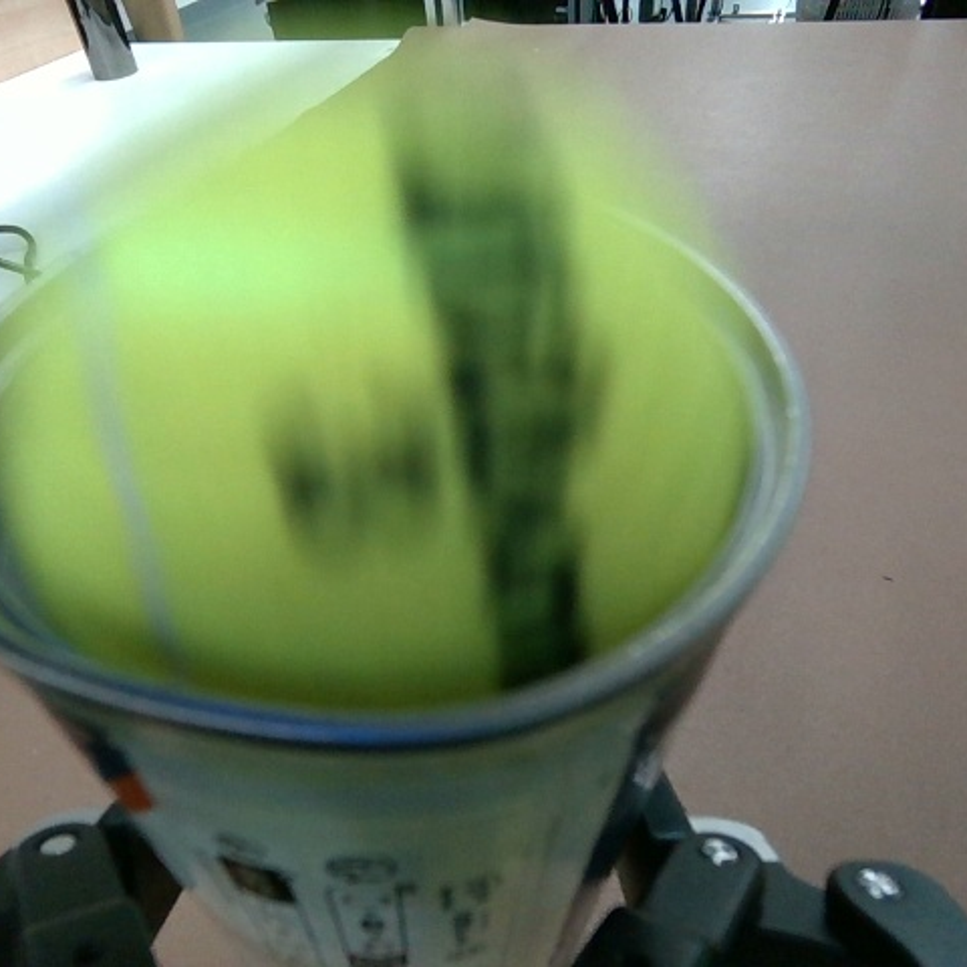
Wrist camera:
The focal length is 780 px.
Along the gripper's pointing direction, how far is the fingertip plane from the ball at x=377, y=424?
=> Approximately 11mm
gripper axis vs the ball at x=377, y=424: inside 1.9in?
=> No
